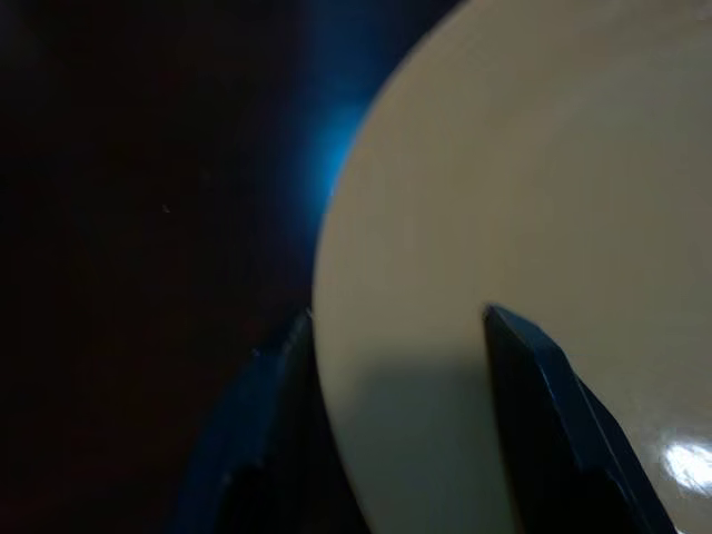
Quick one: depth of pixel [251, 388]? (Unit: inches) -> 3.0 in
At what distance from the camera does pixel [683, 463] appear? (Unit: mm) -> 92 mm
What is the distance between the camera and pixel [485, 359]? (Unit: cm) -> 10.3 cm
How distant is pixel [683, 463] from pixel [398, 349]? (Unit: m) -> 0.062 m
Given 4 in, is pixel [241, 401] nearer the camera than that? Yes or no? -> Yes
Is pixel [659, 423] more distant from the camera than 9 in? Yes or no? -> No
